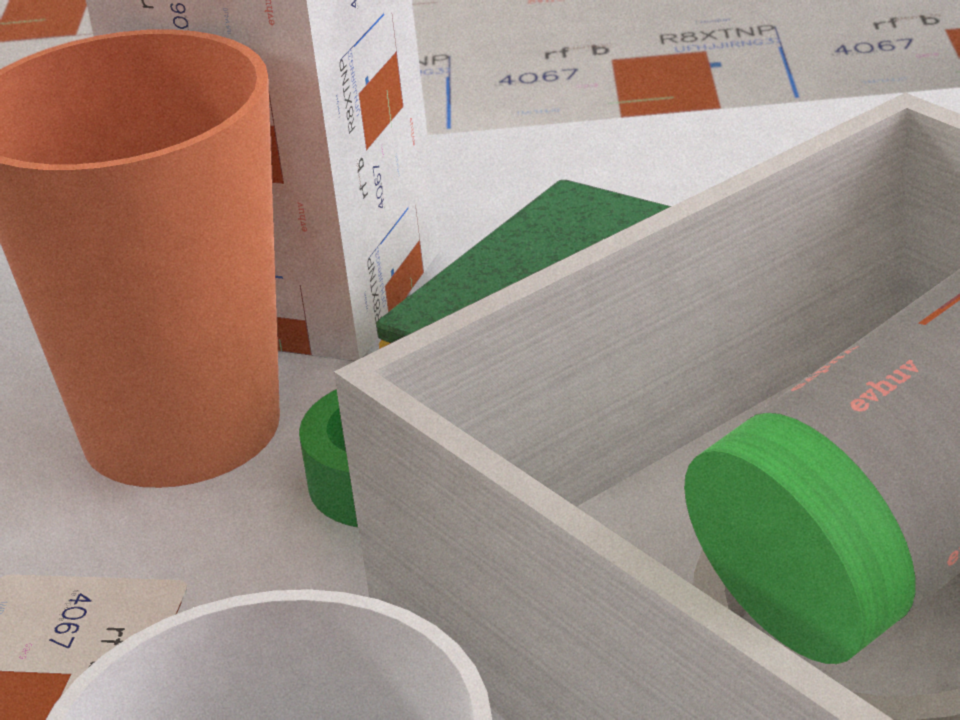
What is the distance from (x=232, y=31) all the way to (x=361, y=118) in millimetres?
51

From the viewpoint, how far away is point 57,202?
0.53 m

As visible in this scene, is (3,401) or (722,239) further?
(3,401)

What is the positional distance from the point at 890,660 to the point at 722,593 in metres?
0.05

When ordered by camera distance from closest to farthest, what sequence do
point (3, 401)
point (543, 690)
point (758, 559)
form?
point (758, 559), point (543, 690), point (3, 401)

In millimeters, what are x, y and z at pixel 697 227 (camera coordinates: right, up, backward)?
(58, 35, -544)

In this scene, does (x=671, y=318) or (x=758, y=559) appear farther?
(x=671, y=318)

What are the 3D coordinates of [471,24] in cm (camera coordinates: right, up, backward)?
(-1.0, 39.2, -239.8)

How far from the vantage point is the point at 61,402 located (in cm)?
63.0

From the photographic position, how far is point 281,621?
38.1cm

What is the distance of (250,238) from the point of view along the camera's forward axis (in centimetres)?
55.6

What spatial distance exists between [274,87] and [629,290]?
4.93 inches

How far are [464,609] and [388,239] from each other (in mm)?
184

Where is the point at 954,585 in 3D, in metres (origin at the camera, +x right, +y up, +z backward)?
(0.119, -0.057, -0.516)

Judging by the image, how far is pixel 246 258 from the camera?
0.56 metres

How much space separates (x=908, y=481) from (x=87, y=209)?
230 millimetres

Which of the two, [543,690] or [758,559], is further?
[543,690]

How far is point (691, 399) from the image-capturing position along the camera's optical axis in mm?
570

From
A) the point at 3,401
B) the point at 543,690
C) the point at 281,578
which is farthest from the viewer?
the point at 3,401

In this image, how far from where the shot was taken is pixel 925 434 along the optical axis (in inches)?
16.02

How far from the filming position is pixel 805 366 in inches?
23.51

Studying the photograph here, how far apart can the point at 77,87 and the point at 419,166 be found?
12.1 centimetres

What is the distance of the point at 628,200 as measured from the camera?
2.097 ft
